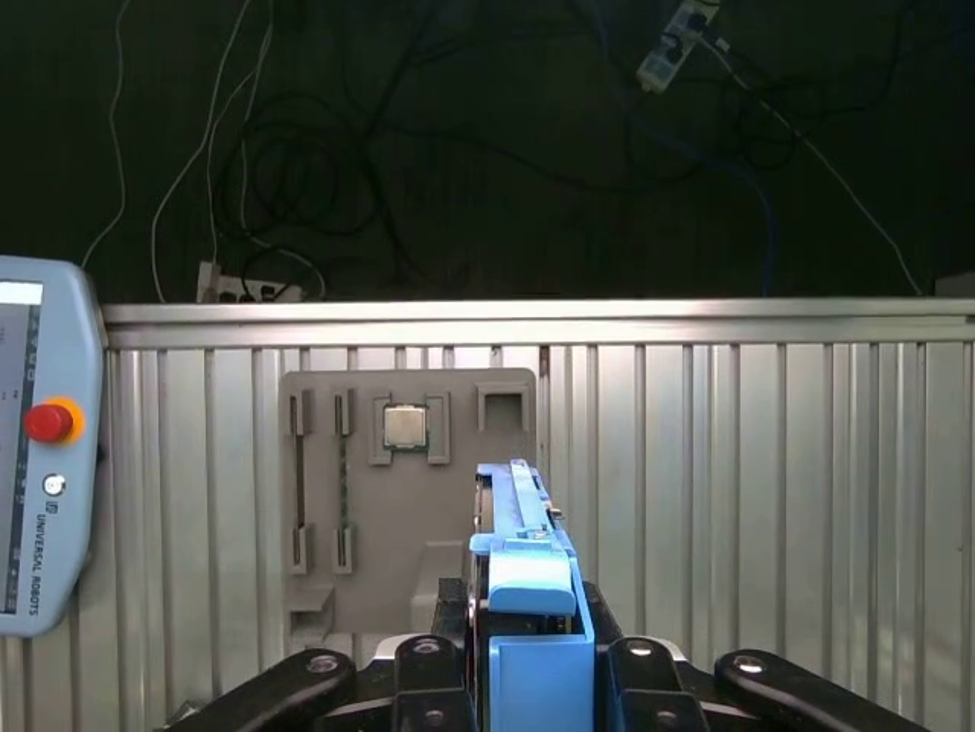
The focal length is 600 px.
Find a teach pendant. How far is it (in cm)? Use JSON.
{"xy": [38, 459], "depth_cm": 46.5}
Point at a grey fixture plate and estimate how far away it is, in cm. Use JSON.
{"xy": [399, 526], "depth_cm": 49.5}
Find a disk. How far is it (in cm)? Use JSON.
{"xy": [521, 586], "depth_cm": 12.4}
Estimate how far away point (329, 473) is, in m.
0.49
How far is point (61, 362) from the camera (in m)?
0.46
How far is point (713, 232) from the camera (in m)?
1.35
